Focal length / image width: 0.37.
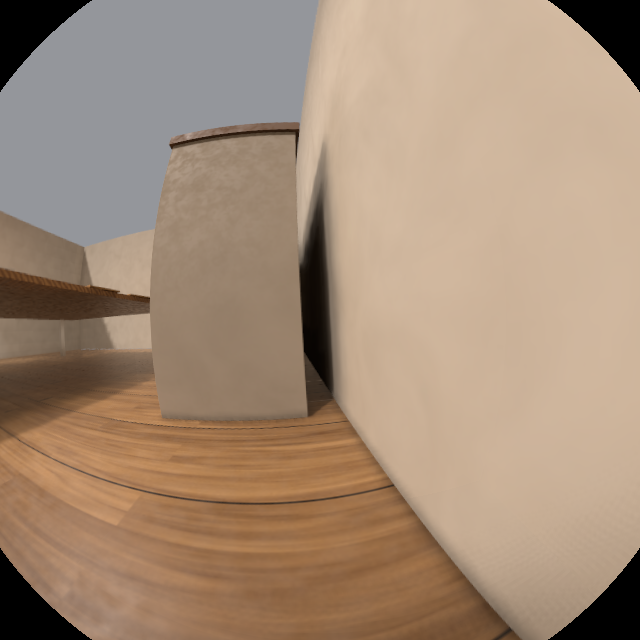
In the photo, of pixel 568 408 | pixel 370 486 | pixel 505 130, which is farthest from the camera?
pixel 370 486

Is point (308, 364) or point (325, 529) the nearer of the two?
point (325, 529)

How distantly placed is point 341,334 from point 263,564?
2.584 feet

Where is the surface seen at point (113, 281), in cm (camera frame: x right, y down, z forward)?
(-523.6, -97.6, 434.2)

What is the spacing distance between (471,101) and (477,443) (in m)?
0.407

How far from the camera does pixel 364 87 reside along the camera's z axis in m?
0.407

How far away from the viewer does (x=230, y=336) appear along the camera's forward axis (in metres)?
0.870

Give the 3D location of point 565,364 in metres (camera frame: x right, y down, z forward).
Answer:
(0.197, 0.036, 0.114)

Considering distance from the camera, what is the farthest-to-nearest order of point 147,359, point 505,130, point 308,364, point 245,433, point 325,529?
point 147,359
point 308,364
point 245,433
point 325,529
point 505,130

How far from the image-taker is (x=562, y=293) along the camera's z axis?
11.7cm

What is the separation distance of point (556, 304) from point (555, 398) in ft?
0.258

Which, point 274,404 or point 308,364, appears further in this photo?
point 308,364

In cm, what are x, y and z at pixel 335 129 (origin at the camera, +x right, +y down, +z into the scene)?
(6.3, -77.4, 74.4)

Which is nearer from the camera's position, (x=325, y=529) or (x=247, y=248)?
(x=325, y=529)

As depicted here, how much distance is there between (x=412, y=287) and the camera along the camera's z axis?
374 mm

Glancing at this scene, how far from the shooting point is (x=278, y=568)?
218mm

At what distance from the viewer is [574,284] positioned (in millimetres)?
104

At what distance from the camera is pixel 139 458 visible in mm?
480

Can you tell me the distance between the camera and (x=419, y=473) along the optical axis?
1.103 feet

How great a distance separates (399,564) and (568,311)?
402 mm

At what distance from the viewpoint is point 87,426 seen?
1.865 feet

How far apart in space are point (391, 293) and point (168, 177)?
1.141 meters

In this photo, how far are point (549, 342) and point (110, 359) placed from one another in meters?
4.119
